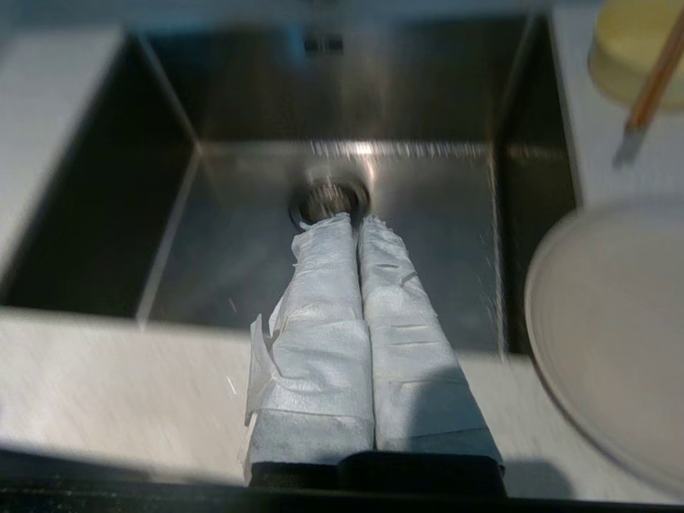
Is the steel sink near <249, 243> further away from the camera than the cream plate near <648, 342>?

Yes

From the viewpoint of this shot, is the spot at <576, 70> under 10 in away?

No

I want to know how far the spot at <147, 229> is from the camera. Reply in plain English.

From the lens, the spot at <147, 229> is about 24.6 in away.

Estimate the true distance between the steel sink near <249, 243> and the cream plate near <648, 342>. Reply in plain English.

The cream plate near <648, 342> lies at a distance from the steel sink near <249, 243> of about 19.2 in.

How far back from the spot at <674, 462> is the spot at <589, 323> along the optical axis? Reply in plain English.

The distance from the camera to the spot at <589, 323> exceeds that to the spot at <674, 462> by 1.8 in.

How far from the spot at <273, 67> is the spot at <147, 229>? Reply in plain English.

The Euclidean distance from the spot at <147, 229> to the spot at <273, 67> measures 11.1 in.

how far away is the spot at <208, 367> from the camera in this shot
Reply in plain English.

By my estimate, the spot at <208, 367> is 13.9 in from the camera.

